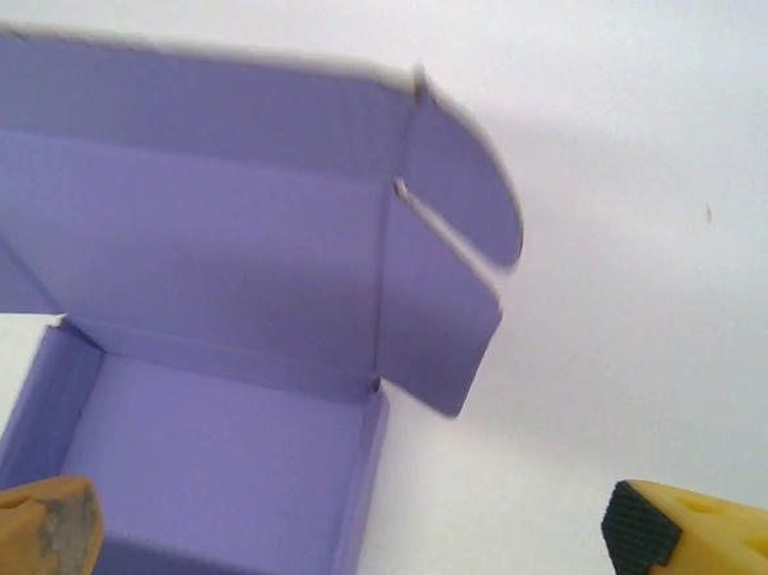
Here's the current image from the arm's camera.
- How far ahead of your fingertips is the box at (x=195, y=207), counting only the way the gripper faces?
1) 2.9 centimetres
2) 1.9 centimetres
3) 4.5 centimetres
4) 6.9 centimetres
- 4
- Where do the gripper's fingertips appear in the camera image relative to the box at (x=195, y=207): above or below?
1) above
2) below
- 2
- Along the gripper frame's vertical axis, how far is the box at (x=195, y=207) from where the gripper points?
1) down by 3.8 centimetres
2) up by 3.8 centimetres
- 2
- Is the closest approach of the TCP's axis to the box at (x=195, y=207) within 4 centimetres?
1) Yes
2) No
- 2
